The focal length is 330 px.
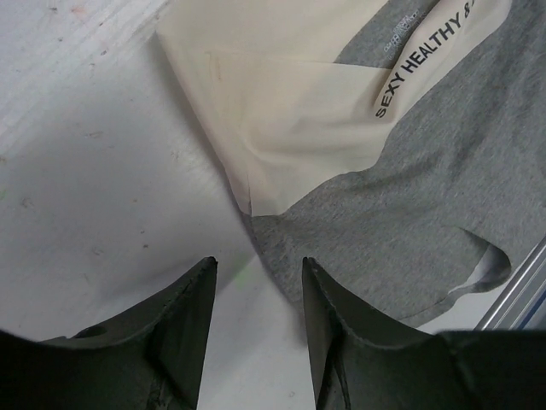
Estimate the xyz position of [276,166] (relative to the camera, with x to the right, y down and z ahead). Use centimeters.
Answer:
(-0.1, -2.0, 16.0)

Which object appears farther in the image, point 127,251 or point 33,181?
point 127,251

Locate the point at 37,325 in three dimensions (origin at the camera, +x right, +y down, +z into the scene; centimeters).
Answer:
(-9.6, 4.7, 13.0)

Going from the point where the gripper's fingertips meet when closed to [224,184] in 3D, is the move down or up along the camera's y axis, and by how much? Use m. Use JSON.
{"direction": "up", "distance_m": 0.035}

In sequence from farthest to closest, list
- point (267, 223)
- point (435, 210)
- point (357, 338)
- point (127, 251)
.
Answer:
point (435, 210) → point (267, 223) → point (127, 251) → point (357, 338)

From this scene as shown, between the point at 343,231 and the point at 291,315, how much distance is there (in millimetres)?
57

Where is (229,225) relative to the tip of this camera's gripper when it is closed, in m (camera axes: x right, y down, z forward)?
(-0.015, -0.016, 0.009)

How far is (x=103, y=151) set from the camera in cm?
12.4

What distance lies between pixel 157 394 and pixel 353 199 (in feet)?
0.461

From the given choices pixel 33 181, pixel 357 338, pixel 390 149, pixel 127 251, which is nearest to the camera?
pixel 357 338

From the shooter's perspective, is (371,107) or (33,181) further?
(371,107)

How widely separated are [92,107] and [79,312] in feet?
0.272

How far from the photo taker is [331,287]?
10.6 cm

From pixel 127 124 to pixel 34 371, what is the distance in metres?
0.103

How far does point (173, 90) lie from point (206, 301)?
0.083 metres

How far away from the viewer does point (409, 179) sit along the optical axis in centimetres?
20.3

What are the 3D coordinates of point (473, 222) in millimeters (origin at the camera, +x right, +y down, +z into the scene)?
(149, 11, 251)

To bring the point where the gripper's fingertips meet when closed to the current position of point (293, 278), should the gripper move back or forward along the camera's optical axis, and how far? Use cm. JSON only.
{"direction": "forward", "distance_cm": 3.6}

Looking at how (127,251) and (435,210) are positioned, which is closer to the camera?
(127,251)

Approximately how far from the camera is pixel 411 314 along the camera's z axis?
24.9 centimetres

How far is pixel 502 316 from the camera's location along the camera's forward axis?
321 millimetres

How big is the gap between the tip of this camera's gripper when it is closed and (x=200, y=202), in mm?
37

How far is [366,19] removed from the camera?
0.159 m

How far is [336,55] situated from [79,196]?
0.127m

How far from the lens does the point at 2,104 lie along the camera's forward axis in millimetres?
107

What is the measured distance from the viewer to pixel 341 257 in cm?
19.7

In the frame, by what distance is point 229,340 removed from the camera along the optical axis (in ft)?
0.578
